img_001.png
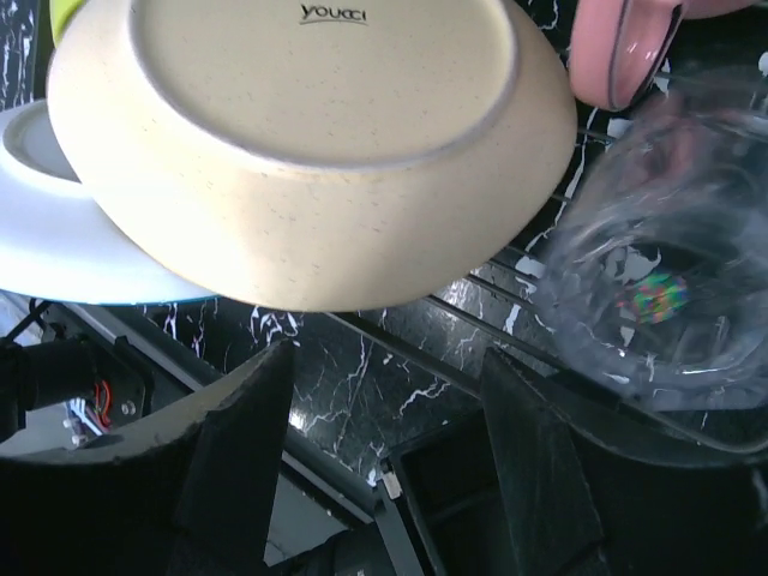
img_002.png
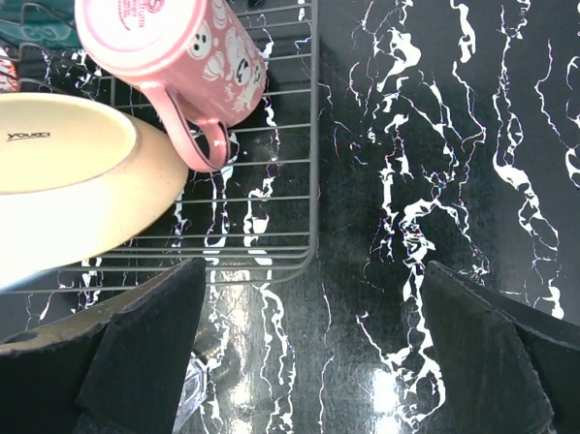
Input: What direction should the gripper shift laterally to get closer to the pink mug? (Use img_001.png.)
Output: Right
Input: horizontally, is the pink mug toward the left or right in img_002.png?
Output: Left
